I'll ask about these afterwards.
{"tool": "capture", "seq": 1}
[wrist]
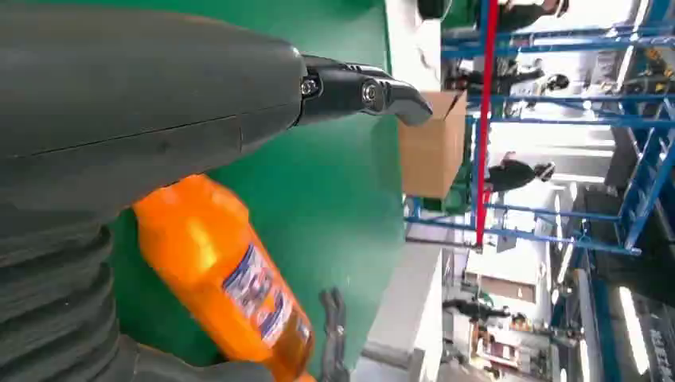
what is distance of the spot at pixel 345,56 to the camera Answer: 0.53 meters.
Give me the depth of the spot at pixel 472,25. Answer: 2.13 meters.
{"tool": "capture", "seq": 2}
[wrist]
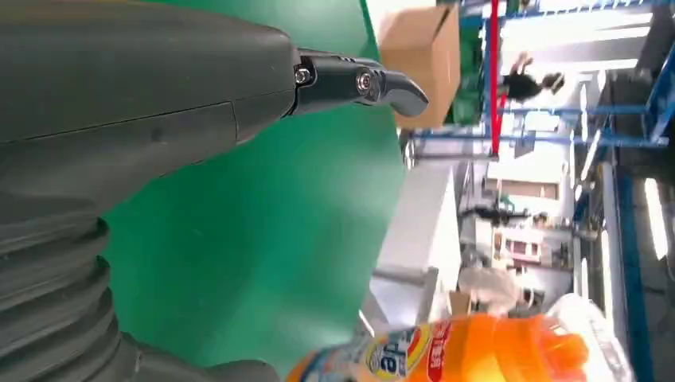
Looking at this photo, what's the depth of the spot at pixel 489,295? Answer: 4.02 meters.
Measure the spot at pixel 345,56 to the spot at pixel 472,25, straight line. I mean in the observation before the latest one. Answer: 1.98 meters.
